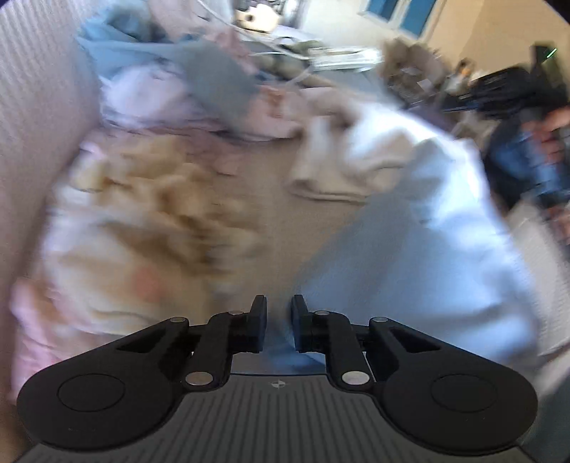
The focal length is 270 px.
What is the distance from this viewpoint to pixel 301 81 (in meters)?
0.48

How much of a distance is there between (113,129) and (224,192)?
122 millimetres

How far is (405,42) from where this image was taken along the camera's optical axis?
2012mm

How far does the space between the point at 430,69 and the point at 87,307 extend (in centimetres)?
275.1

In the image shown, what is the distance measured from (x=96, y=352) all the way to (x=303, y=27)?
348.9 cm

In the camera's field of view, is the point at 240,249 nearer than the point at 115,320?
No

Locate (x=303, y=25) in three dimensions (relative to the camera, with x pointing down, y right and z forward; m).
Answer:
(-2.517, 0.313, 2.417)

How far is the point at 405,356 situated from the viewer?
0.07m

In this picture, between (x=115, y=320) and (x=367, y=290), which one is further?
(x=367, y=290)

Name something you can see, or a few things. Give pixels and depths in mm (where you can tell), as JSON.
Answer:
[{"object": "bed", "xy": [270, 199], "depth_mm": 246}, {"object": "pale blue knit garment", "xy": [409, 256]}]

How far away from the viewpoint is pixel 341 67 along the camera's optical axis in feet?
1.58

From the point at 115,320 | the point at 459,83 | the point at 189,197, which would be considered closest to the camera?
the point at 115,320

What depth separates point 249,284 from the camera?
196 millimetres

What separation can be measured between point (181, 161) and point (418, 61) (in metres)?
2.79

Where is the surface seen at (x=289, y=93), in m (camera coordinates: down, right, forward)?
(-0.203, 0.018, 0.336)

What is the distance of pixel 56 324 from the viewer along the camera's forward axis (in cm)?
9.3

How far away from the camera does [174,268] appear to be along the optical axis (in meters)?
0.14

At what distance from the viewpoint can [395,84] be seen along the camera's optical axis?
246.9cm
